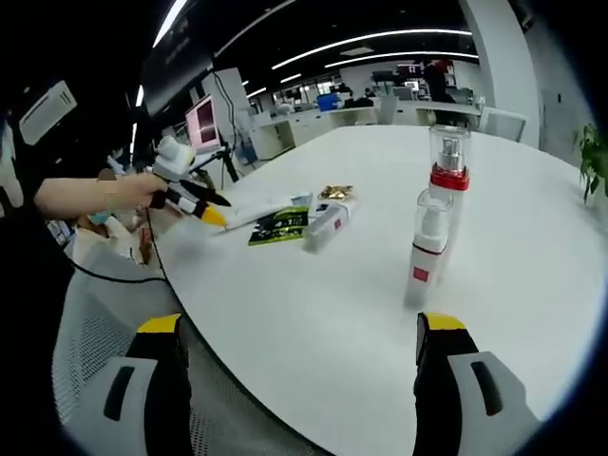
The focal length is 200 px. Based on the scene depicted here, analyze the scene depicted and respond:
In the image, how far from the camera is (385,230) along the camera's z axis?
0.969 feet

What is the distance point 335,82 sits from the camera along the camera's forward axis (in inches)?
172.06

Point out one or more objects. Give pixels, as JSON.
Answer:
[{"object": "mesh chair", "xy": [95, 370]}]

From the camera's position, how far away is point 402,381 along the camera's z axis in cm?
12.4

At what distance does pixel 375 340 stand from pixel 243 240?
0.965 ft

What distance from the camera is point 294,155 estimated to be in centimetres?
80.7

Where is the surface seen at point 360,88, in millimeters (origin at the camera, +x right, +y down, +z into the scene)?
(1624, -3820, 4341)

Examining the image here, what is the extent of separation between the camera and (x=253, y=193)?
0.568 meters

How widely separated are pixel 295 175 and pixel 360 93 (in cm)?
544.7

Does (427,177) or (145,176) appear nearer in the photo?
(145,176)

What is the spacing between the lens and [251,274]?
29.9 cm

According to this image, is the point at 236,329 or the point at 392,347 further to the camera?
the point at 236,329

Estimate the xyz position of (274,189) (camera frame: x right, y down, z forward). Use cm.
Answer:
(-7.4, -10.8, 54.4)

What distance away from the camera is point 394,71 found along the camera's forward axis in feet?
11.342

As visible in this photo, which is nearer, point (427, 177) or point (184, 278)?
point (184, 278)

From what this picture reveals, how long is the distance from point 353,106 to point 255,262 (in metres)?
2.701

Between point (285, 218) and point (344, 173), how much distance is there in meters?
0.224

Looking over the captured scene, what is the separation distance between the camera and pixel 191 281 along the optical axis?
32.0 cm
